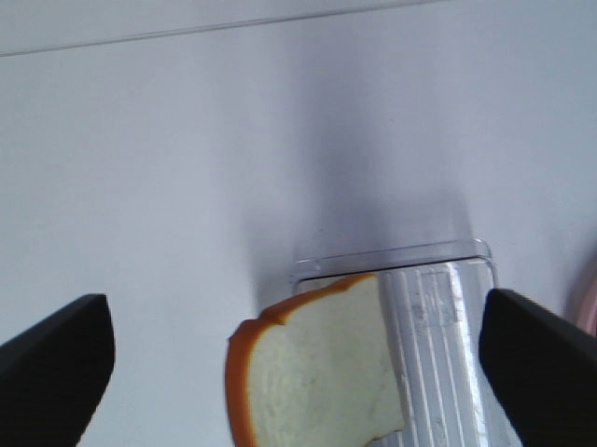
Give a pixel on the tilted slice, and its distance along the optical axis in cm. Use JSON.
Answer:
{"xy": [323, 372], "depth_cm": 27.6}

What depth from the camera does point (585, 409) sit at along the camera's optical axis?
8.3 centimetres

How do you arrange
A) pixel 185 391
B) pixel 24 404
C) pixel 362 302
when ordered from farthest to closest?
pixel 185 391
pixel 362 302
pixel 24 404

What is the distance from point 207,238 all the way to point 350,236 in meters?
0.108

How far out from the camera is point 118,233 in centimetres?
34.9

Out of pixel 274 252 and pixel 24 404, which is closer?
pixel 24 404

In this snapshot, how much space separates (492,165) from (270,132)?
0.171 metres

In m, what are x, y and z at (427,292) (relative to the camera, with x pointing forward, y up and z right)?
(0.348, -0.068, 0.099)

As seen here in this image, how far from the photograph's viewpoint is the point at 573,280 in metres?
0.348

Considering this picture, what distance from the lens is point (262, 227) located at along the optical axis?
35.0 cm

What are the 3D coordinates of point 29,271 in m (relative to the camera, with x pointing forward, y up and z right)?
(0.348, -0.051, -0.200)

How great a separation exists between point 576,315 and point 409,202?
0.147 m

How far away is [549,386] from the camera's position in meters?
0.093

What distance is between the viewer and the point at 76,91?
13.94 inches

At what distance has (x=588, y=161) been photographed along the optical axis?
352 mm

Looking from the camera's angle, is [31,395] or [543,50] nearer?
[31,395]

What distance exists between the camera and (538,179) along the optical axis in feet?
1.154

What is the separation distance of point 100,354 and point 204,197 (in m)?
0.243
